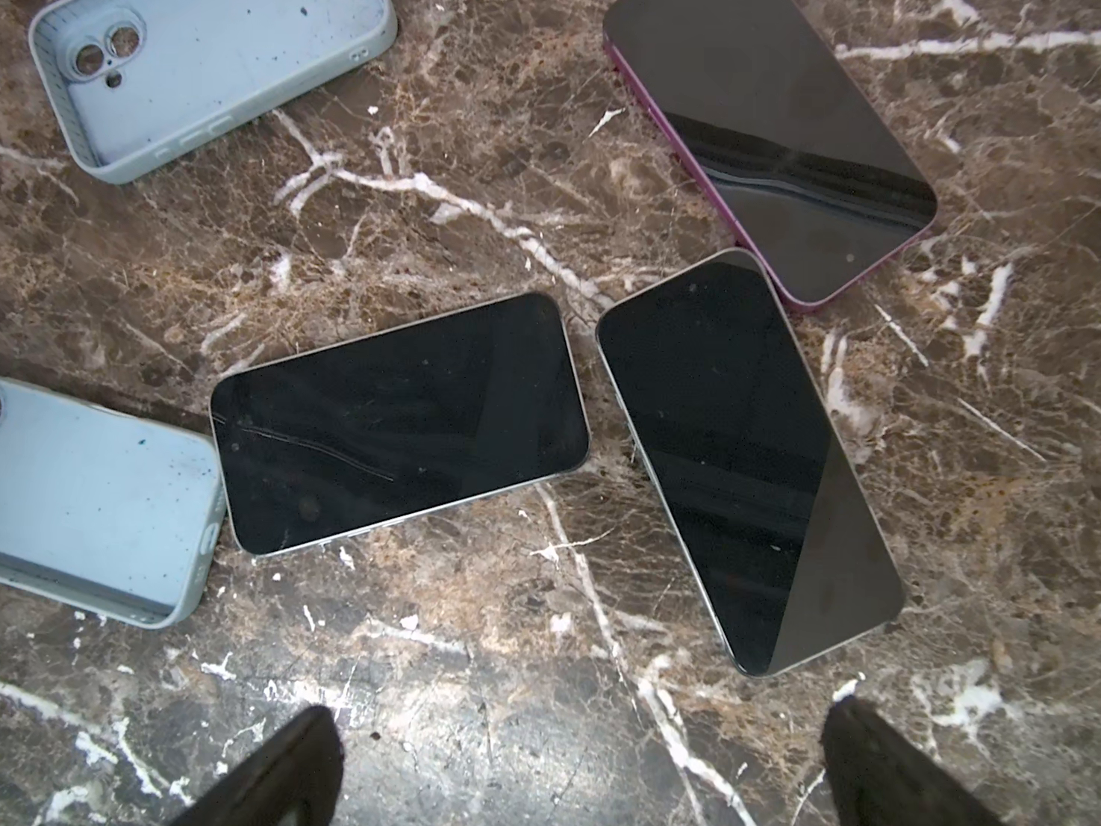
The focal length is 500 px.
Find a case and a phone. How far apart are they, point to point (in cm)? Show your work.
Case: at (69, 499), depth ≈ 21.1 cm
Phone: at (781, 138), depth ≈ 19.9 cm
Offset in the image plane ≈ 32.5 cm
Depth offset = 21.1 - 19.9 = 1.2 cm
Straight-line distance = sqrt(offset in the image plane^2 + depth offset^2) = sqrt(32.5^2 + 1.2^2) = 32.5 cm
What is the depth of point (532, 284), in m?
0.21
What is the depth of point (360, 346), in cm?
20.4
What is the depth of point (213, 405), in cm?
20.1
